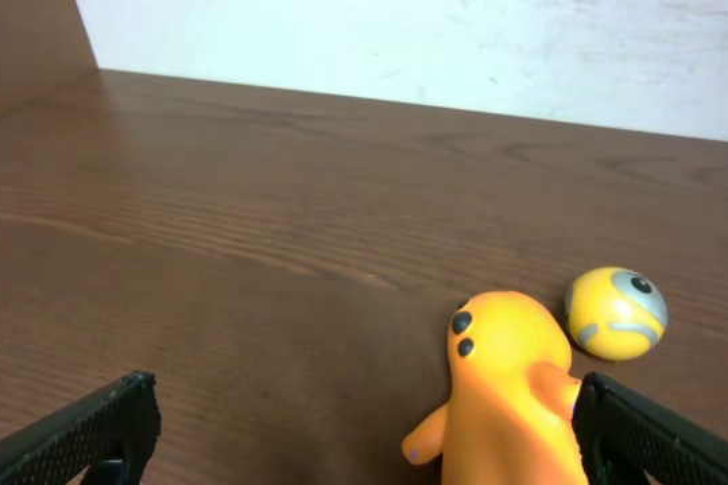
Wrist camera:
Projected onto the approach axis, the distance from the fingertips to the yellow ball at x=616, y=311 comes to 13.9 cm.
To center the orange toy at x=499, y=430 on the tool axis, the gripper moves 6.1 cm right and 8.3 cm down.
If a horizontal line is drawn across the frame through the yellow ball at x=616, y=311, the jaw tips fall below it.
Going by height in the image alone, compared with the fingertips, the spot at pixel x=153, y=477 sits lower.
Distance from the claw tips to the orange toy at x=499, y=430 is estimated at 12.1 cm.
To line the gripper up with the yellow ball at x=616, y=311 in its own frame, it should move 14.9 cm right and 7.5 cm down.
